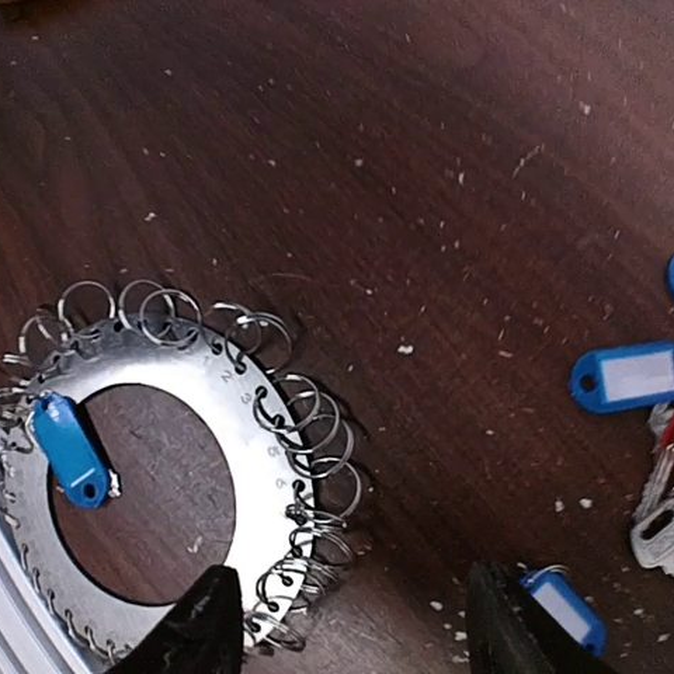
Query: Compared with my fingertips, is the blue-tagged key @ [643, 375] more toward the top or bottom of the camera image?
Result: Top.
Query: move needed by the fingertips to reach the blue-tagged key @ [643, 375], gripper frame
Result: Right by 4.0 in; up by 0.6 in; forward by 2.5 in.
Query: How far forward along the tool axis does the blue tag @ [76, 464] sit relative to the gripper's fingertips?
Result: Roughly 2.5 in.
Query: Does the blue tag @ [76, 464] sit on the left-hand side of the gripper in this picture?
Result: Yes.
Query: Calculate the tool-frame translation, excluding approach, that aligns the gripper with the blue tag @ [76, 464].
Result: Left by 4.2 in; down by 0.9 in.
